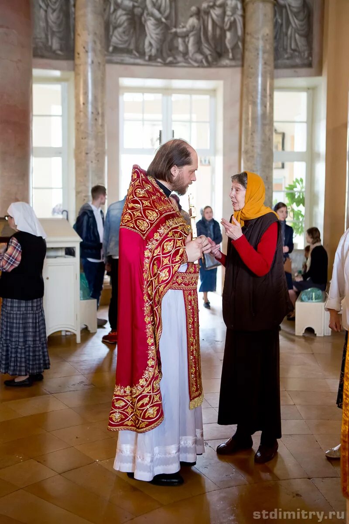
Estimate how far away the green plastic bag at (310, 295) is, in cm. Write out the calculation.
Opposite edges: (299, 295), (324, 295)
Physical size ≈ 32.1 cm
Apparent size = 324 - 299 = 25 px
Focal length ≈ 580 px
Depth = focal length · physical size / apparent size = 580 · 32.1 / 25 = 744.7 cm
